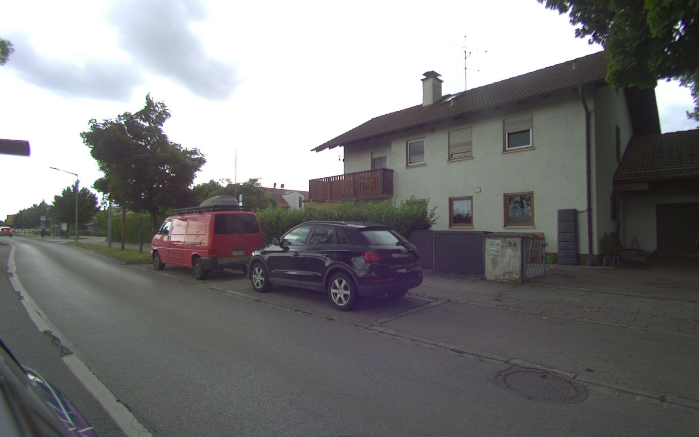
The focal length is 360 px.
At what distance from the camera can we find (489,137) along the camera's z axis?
46.5 feet

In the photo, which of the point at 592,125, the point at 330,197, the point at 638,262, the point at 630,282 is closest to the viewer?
the point at 630,282

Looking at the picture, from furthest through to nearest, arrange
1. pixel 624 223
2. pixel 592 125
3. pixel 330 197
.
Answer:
pixel 330 197, pixel 624 223, pixel 592 125

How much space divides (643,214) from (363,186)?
12003mm

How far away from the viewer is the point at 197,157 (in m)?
16.7

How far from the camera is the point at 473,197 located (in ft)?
47.8

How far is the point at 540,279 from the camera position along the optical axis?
953cm

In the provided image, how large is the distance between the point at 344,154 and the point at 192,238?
39.2 ft

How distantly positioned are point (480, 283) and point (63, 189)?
52780 mm

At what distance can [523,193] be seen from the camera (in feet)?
43.3

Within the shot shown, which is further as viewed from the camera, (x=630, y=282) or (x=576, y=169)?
(x=576, y=169)

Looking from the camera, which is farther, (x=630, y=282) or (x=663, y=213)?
(x=663, y=213)

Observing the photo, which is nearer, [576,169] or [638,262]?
[576,169]

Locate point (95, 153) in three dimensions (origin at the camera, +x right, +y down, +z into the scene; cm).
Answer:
(-1087, -271, 1587)

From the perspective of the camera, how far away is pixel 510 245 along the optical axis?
360 inches

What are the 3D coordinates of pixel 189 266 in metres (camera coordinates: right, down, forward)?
(-4.47, 1.37, 10.53)

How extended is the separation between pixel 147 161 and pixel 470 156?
1293 cm

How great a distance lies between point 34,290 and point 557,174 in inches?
610

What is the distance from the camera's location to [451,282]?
988cm

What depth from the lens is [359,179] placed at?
17.9m

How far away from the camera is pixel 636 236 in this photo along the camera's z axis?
608 inches

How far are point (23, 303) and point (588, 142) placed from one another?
604 inches

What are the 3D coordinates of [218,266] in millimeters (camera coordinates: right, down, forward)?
(-3406, 1280, 9835)
